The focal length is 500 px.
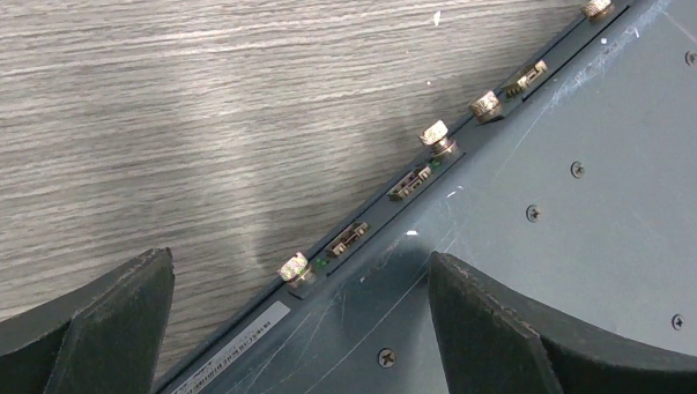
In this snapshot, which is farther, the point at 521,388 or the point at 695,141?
the point at 695,141

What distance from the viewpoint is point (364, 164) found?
19.6 cm

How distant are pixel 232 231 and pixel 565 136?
121mm

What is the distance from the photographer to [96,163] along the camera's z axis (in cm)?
16.3

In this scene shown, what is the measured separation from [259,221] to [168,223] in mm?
32

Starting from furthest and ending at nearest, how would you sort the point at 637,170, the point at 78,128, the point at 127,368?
the point at 637,170, the point at 78,128, the point at 127,368

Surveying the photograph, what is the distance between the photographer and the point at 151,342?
0.126 meters

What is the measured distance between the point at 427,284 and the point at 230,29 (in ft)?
0.375

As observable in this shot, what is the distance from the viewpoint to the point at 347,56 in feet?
0.644

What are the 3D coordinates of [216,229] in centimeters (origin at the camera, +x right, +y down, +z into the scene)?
(-4.7, 1.2, 17.5)

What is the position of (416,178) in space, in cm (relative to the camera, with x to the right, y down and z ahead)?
(2.3, -0.6, 17.5)

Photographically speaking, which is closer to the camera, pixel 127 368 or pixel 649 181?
pixel 127 368

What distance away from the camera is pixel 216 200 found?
17.6 cm

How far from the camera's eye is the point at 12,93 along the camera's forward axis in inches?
6.13

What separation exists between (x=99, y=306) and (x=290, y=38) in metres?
0.128

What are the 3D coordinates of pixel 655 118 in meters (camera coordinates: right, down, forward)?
(0.112, -0.029, 0.192)

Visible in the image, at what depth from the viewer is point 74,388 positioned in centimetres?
8.3

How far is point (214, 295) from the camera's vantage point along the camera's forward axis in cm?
17.4

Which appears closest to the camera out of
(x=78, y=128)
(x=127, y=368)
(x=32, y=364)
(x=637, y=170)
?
(x=32, y=364)

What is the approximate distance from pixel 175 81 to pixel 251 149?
0.036 metres

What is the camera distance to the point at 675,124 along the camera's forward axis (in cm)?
19.5

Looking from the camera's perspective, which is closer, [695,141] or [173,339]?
[173,339]

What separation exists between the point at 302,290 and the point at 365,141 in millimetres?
70
